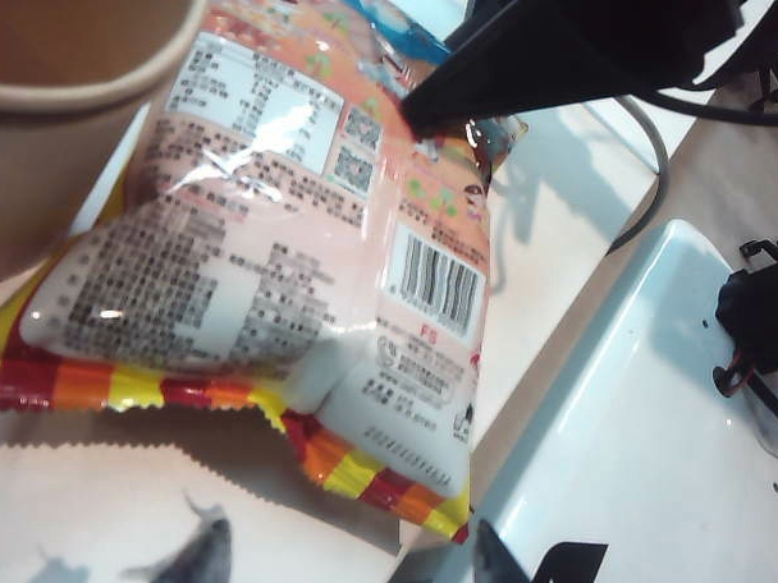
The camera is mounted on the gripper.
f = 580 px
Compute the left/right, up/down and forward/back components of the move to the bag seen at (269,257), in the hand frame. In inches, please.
Looks like 1.0 inches left, 0.8 inches up and 2.6 inches forward.
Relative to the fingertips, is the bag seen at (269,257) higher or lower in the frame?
The bag seen at (269,257) is higher in the frame.
